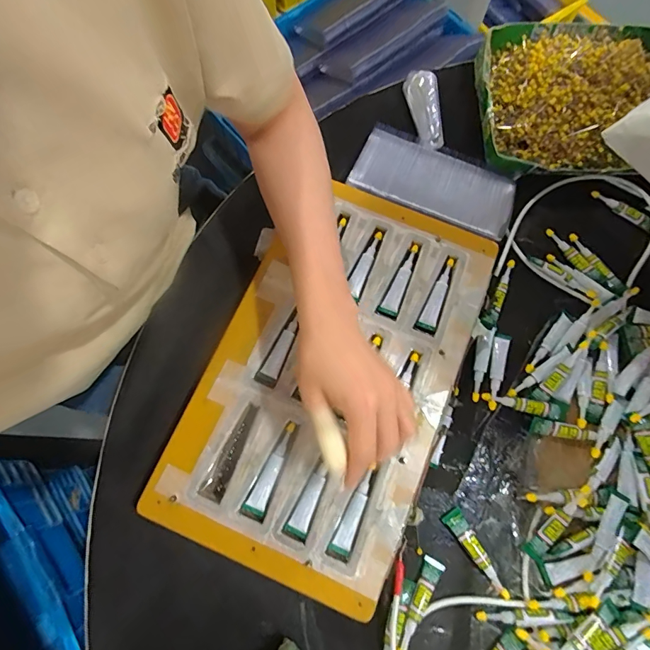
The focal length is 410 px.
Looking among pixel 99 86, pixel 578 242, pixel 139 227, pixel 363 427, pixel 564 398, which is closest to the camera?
pixel 99 86

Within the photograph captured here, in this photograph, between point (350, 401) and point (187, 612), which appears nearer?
point (350, 401)

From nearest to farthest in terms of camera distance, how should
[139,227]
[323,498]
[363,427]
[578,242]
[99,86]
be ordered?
1. [99,86]
2. [139,227]
3. [363,427]
4. [323,498]
5. [578,242]

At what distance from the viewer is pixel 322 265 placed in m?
0.325

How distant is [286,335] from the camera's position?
0.411 m

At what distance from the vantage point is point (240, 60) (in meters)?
0.286

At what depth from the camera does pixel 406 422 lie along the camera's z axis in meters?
0.310

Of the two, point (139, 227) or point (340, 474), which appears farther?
point (340, 474)

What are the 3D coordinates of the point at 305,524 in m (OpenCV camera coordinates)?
(-0.018, 0.180, 0.368)

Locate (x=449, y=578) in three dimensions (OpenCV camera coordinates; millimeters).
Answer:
(119, 240, 387)

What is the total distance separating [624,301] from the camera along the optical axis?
45.1cm

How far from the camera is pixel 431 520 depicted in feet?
1.313

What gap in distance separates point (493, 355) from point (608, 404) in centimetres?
12.2

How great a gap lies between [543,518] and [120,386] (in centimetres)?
45.3

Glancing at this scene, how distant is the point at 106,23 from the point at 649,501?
0.541 metres

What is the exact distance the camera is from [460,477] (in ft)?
1.355

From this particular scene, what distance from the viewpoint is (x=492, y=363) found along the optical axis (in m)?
0.434

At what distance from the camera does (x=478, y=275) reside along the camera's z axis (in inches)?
16.88

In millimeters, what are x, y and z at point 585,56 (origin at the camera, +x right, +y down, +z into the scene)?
(312, -322, 488)

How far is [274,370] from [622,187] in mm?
469

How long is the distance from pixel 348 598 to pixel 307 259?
289mm

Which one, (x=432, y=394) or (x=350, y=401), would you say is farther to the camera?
(x=432, y=394)

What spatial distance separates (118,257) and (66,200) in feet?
0.169
